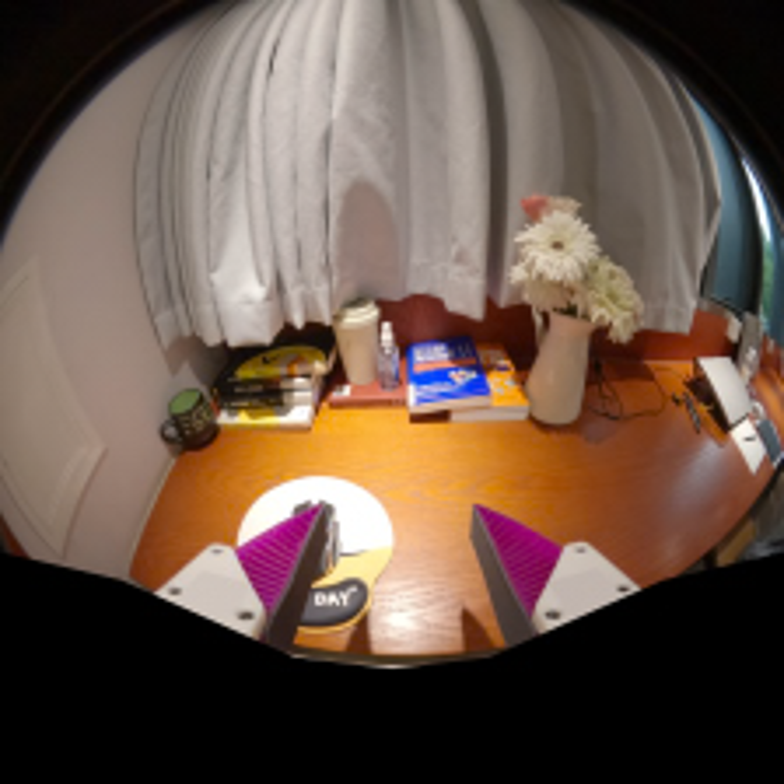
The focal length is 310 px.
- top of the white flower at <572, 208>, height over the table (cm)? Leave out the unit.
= 39.1
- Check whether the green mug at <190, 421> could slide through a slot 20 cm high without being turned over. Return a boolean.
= True
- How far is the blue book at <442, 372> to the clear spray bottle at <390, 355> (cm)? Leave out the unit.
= 11.0
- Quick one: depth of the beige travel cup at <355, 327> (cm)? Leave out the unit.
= 53.0
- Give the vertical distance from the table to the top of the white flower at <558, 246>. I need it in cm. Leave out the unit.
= 36.0
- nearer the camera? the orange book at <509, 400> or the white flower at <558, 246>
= white flower
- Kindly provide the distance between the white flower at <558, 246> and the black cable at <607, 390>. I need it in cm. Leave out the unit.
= 42.1
